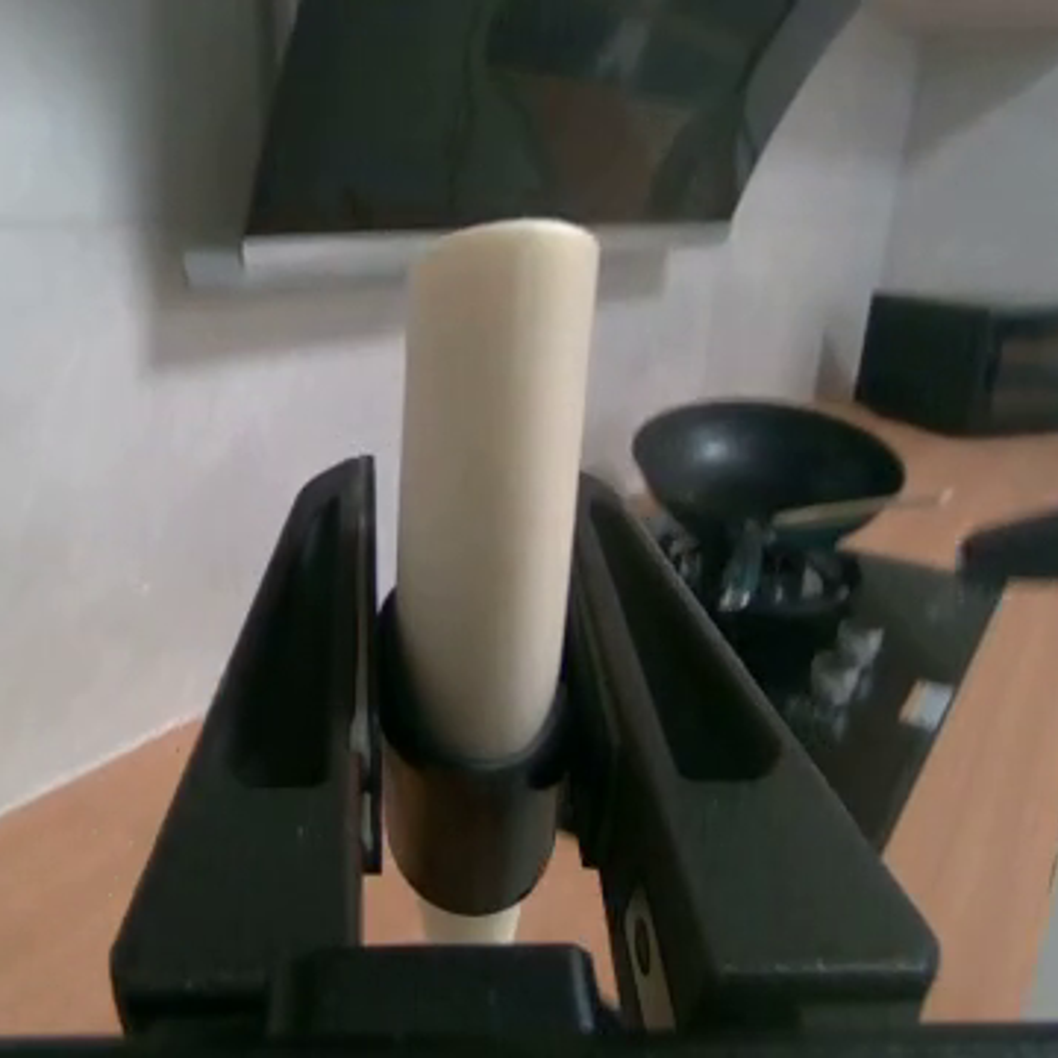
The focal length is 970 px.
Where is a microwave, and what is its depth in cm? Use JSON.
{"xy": [1003, 360], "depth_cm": 145.6}
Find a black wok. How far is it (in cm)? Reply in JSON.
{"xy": [765, 468], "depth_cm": 101.8}
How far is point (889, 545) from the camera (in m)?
1.052
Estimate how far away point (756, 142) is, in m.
0.966
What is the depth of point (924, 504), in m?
1.199
